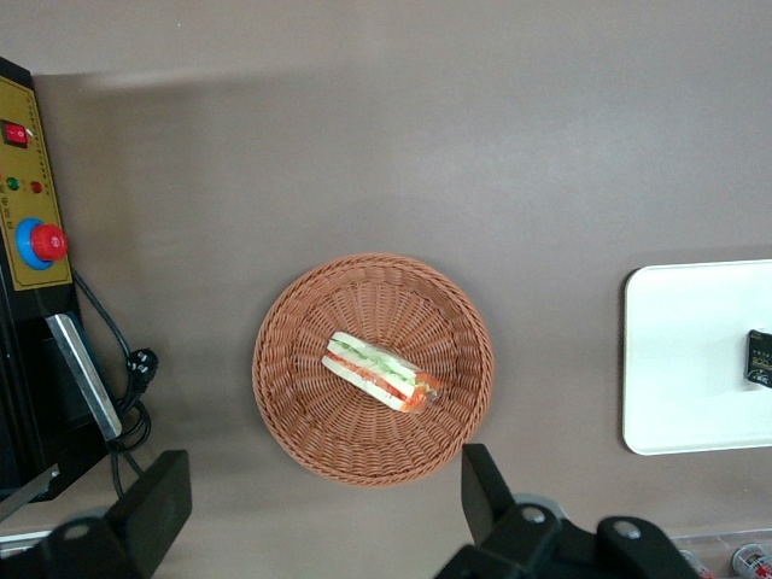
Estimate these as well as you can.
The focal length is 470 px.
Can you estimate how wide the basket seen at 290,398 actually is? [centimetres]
Roughly 29.3 centimetres.
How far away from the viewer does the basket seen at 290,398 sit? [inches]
That's 23.7 inches.
